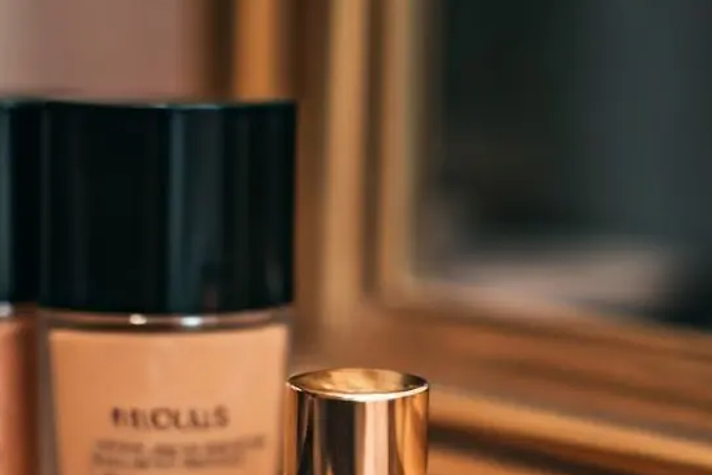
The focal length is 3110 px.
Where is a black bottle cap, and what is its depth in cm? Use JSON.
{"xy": [171, 208], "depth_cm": 51.7}
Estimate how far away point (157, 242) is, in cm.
51.7
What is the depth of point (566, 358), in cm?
56.5
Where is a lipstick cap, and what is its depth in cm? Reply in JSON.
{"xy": [356, 450], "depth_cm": 49.0}
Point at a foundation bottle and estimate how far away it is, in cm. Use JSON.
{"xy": [164, 342], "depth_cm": 51.9}
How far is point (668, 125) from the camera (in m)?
0.545
